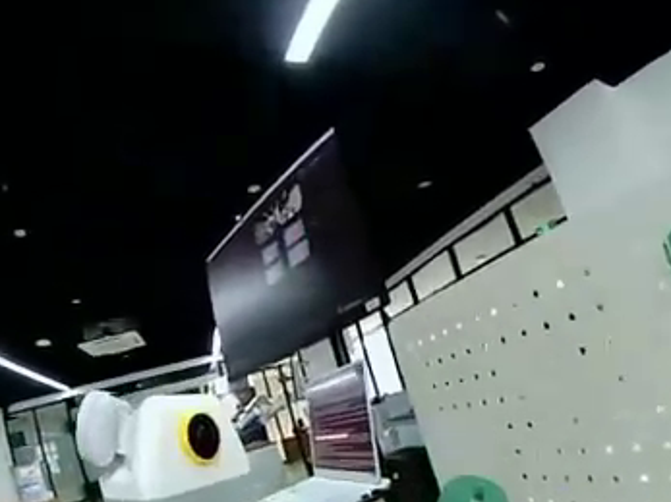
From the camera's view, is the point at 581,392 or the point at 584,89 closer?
the point at 581,392

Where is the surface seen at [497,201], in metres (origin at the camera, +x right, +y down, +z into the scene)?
(1.624, -0.547, 3.941)

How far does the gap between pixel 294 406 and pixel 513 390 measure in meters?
4.149

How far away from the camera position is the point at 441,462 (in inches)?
16.57

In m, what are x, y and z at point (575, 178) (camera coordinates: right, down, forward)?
(1.647, -0.587, 2.522)

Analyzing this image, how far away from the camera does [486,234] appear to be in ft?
13.433

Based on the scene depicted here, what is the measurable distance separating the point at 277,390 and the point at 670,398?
4.478 meters

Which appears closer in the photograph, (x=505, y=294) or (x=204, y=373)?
(x=505, y=294)

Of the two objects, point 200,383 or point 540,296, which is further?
point 200,383

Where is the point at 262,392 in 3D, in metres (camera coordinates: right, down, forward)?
(-0.901, 1.602, 4.522)

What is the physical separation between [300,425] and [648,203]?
4347mm

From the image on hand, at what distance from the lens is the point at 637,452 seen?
0.642ft

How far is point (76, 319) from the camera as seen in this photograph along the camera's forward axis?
14.363 ft

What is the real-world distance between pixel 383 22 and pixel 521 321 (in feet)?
7.765

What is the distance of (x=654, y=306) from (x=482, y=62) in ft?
9.165

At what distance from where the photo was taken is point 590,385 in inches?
9.33

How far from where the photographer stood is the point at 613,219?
217 millimetres

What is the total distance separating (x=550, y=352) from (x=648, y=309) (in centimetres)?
9.4

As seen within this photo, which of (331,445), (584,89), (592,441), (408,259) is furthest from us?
(408,259)

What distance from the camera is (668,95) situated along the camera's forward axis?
6.205ft

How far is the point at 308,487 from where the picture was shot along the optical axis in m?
0.825

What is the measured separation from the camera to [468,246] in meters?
4.336

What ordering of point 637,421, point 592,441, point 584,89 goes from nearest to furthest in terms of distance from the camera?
point 637,421, point 592,441, point 584,89
